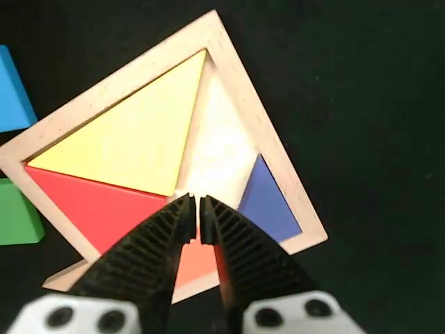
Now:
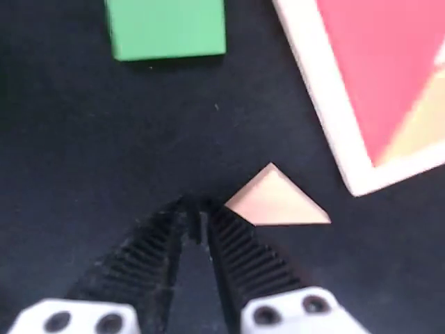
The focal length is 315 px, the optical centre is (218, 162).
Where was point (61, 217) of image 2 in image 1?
out of view
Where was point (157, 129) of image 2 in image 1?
[11, 274]
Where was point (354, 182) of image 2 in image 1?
hidden
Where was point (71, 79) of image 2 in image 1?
out of view
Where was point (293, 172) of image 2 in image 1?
hidden
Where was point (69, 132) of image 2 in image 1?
out of view
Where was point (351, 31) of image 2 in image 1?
[109, 230]
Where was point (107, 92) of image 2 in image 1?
out of view
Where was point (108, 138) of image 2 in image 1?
out of view
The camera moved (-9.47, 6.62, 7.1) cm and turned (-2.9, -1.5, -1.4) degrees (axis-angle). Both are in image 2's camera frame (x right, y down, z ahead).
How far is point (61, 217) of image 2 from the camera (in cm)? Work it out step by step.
Match in image 1: out of view, so can't triangulate
Depth ≈ 13.9 cm
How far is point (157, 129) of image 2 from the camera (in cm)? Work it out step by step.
Match in image 1: (11, 274)
Lens distortion: small
Without the rotation = (11, 274) rotated by (2.9, 1.5, 1.4) degrees = (23, 250)
Disparity in x = 23 - 157 = -134 px
Pixels from centre = 23 - 218 = -195 px
Depth = (focal length * move right - pixels from centre * move ahead) / disparity = (315 * (-9.47) - (-195) * 7.1) / (-134) = (-2983.05 - (-1384.5)) / (-134) = -1598.55 / (-134) = 11.9 cm
